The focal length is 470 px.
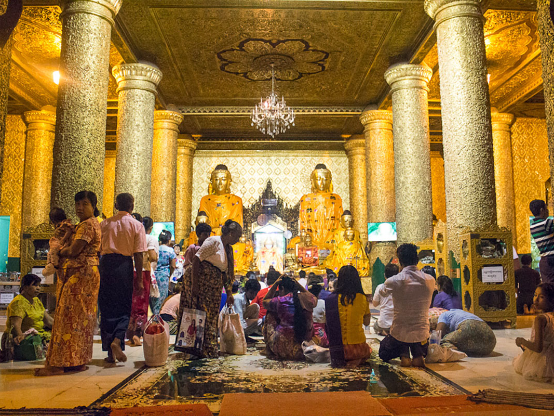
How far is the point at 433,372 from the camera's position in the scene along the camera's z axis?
3787 millimetres

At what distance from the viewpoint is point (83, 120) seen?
6173mm

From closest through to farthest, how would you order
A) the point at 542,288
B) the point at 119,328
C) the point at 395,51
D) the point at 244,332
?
the point at 542,288
the point at 119,328
the point at 244,332
the point at 395,51

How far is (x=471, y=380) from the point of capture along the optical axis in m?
3.50

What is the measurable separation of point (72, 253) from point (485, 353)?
382 cm

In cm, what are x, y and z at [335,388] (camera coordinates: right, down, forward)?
(42, 129, 333)

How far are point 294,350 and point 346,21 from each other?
6.29 meters

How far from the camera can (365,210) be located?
1458cm

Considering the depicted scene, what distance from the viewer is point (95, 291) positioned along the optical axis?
13.0 feet

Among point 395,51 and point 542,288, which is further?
point 395,51

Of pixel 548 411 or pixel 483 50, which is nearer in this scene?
pixel 548 411

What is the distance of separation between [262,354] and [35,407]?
93.0 inches

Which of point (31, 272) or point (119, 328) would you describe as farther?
point (31, 272)

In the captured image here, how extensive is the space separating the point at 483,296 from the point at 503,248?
27.3 inches

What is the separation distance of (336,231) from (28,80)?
8231 mm

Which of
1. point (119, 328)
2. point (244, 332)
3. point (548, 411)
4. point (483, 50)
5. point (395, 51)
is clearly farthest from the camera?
point (395, 51)

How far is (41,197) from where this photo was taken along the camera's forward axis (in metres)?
12.7

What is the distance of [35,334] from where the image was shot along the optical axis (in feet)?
14.8

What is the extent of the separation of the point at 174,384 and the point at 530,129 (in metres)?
13.9

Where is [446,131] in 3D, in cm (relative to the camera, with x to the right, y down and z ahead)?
(241, -109, 660)

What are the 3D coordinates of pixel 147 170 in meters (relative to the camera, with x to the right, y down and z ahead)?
(-2.58, -0.74, 9.40)

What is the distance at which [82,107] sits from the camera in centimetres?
618

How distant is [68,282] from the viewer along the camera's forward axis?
3859mm
